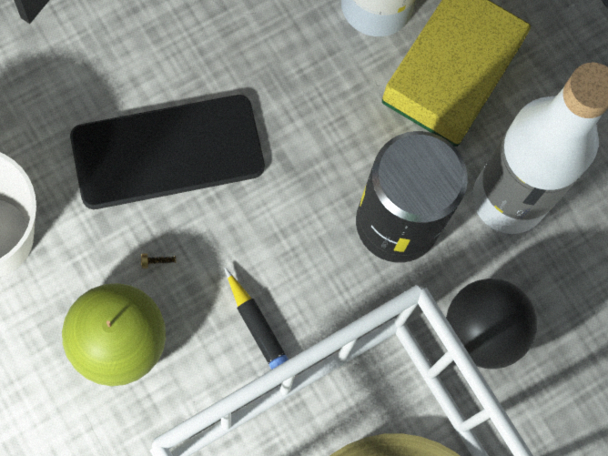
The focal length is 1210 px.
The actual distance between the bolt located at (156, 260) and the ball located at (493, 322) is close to 257 mm.
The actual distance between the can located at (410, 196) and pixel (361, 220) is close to 89 mm.
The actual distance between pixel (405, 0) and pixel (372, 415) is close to 318 mm.
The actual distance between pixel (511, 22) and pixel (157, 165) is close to 301 mm.
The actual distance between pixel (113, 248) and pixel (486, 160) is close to 302 mm.
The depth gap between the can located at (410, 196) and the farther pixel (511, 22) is 137 mm.
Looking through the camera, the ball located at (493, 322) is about 857 mm away.
